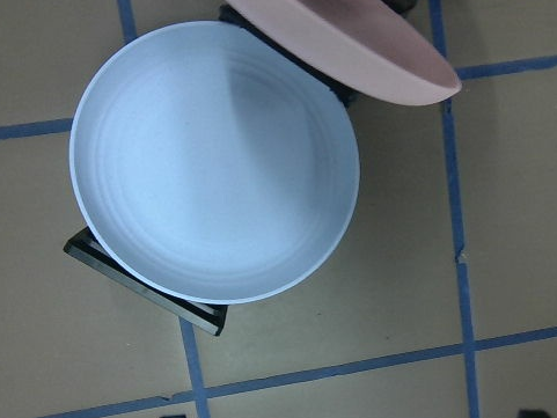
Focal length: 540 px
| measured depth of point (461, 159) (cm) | 43.8 |
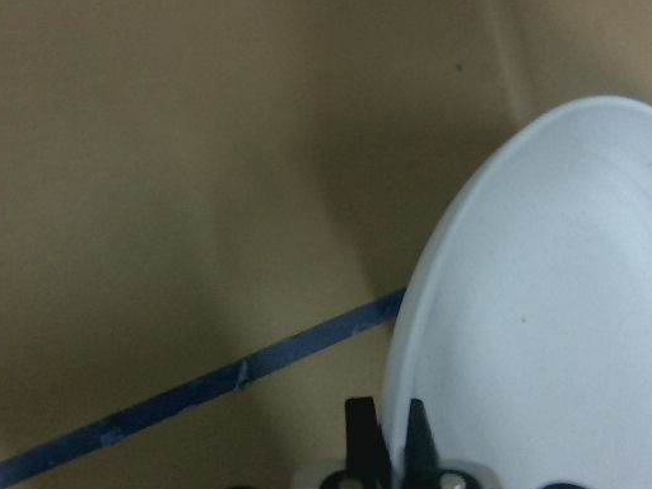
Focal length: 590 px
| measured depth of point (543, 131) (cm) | 20.3 |
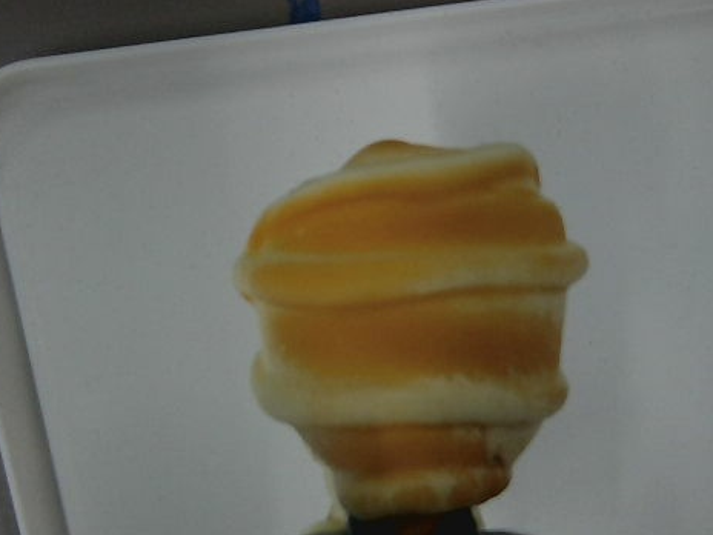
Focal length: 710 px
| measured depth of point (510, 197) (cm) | 12.6 |
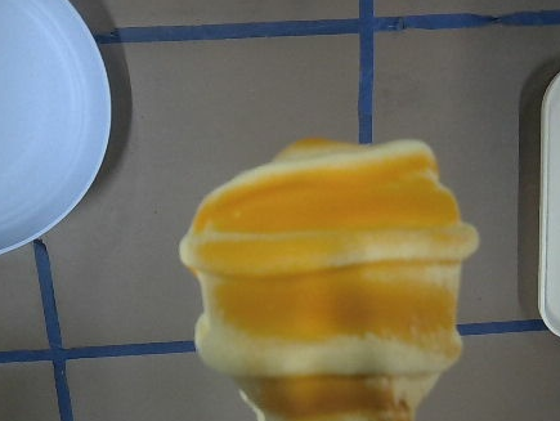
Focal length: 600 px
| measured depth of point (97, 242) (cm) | 45.2 |
